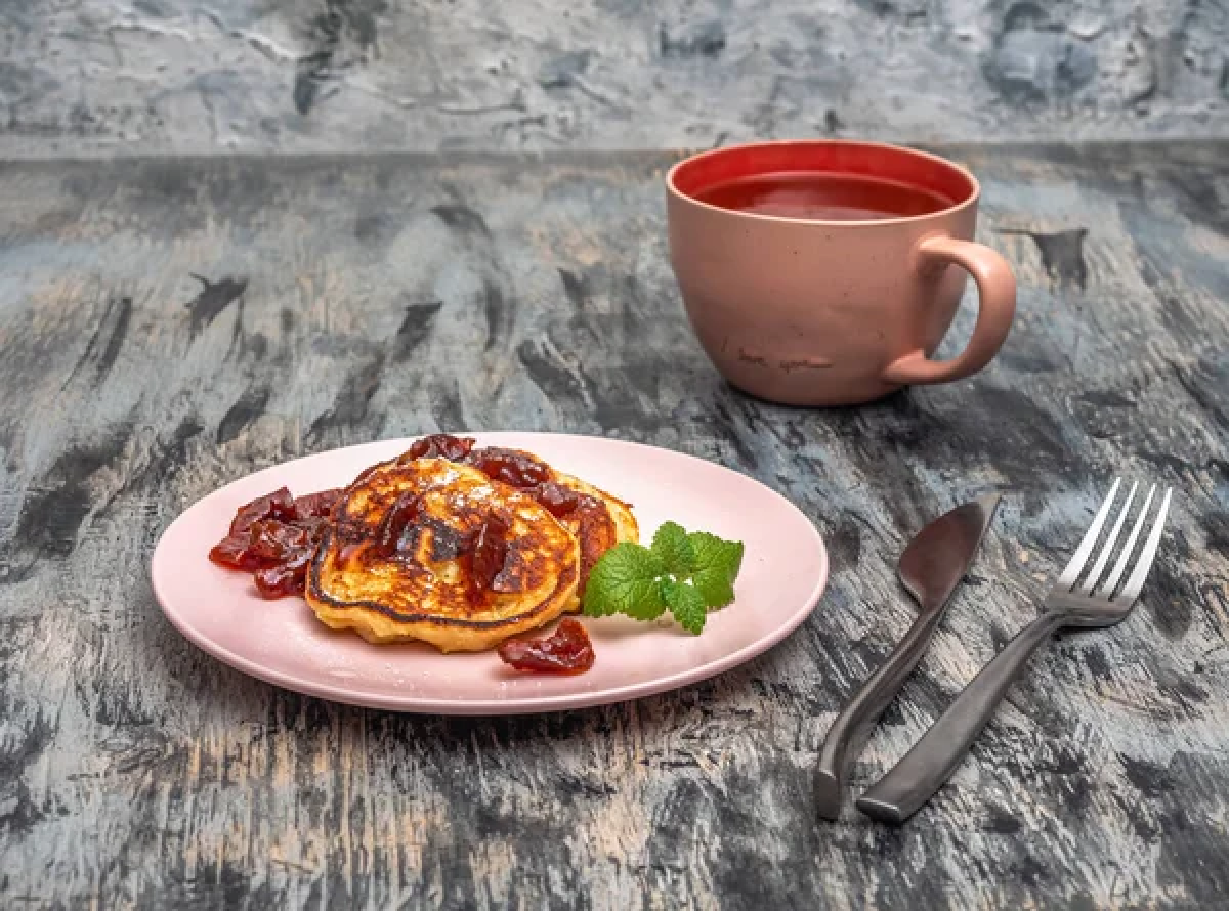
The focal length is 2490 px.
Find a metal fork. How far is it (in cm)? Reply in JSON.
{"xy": [1014, 656], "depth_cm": 69.3}
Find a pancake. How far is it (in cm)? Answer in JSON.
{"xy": [441, 557], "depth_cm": 69.5}
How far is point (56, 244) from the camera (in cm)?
108.3
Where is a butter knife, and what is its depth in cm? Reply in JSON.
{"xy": [930, 592], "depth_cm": 73.6}
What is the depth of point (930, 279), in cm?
86.0
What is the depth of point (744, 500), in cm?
75.9
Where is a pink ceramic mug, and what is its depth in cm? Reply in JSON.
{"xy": [834, 273], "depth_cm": 85.2}
